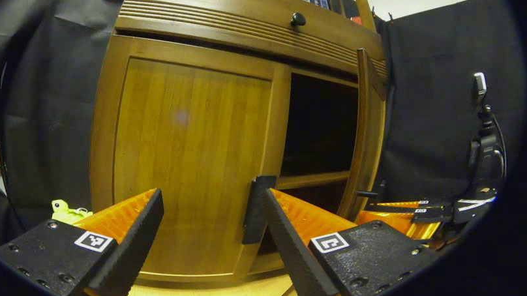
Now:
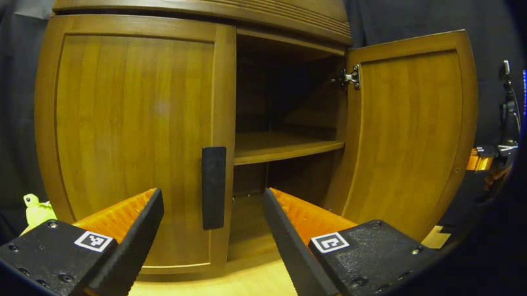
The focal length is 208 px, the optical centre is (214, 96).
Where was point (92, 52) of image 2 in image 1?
[158, 79]
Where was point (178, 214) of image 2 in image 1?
[219, 230]
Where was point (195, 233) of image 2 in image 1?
[228, 246]
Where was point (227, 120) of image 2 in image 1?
[276, 151]
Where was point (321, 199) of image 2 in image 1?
hidden
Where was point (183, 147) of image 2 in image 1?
[235, 173]
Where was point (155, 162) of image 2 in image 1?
[208, 185]
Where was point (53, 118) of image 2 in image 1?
[112, 140]
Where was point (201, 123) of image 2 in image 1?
[254, 154]
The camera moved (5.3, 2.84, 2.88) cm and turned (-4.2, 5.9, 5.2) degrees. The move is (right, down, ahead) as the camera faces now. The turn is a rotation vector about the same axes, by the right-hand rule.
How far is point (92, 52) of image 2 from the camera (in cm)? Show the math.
Match in image 1: (158, 79)
Lens distortion: too large to triangulate
Depth ≈ 23.4 cm
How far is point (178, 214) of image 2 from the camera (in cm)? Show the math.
Match in image 1: (219, 230)
Lens distortion: too large to triangulate
Depth ≈ 26.4 cm
